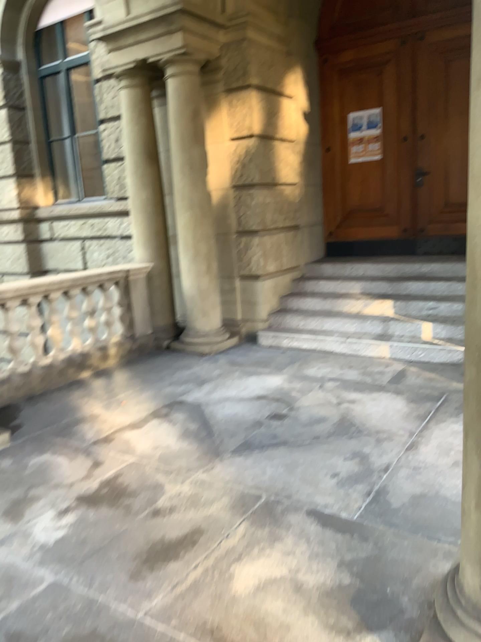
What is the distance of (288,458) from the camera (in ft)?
10.7

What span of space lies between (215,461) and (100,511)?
76 centimetres

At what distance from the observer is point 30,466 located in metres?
3.38

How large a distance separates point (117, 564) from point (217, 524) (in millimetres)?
506

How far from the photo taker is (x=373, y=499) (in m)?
2.75

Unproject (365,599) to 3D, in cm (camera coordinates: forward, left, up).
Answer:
(206, -49, -110)

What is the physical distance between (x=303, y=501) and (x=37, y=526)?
4.46 feet

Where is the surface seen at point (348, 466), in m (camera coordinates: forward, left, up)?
(3.11, -0.63, -0.88)

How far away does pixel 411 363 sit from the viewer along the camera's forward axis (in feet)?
16.1

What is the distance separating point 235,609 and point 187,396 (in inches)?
98.7

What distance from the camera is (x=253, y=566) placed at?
2.30 metres

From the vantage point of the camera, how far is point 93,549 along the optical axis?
2.50 m

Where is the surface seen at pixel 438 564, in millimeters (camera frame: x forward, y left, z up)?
(2213, -822, -1033)

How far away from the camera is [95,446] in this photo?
3609 mm

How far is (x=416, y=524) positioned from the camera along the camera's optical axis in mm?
2498

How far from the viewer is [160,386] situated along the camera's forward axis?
4789mm

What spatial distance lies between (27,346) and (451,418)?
369cm
